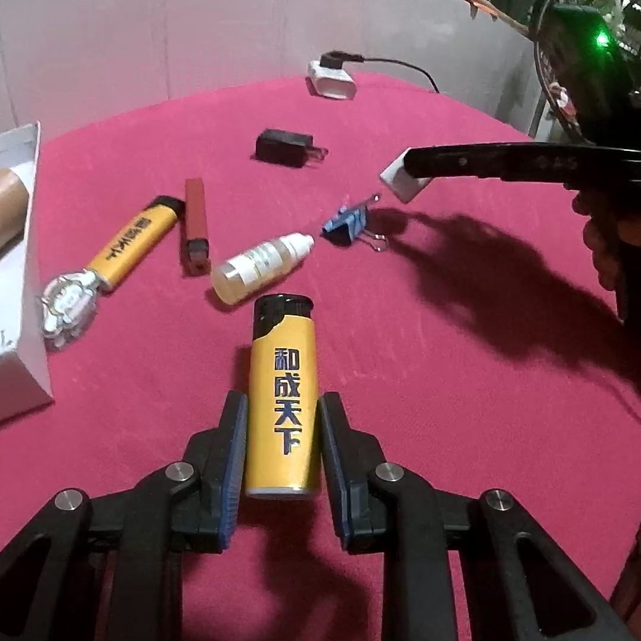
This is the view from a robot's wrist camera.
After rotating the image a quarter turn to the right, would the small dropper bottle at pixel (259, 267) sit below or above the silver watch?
below

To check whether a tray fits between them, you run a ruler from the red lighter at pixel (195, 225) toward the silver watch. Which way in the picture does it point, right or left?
left

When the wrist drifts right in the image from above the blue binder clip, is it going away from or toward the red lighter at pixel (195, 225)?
away from

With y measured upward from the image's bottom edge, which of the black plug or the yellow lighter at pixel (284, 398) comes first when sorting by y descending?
the black plug

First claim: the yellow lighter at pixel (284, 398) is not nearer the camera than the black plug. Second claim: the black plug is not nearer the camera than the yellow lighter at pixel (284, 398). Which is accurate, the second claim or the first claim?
the second claim

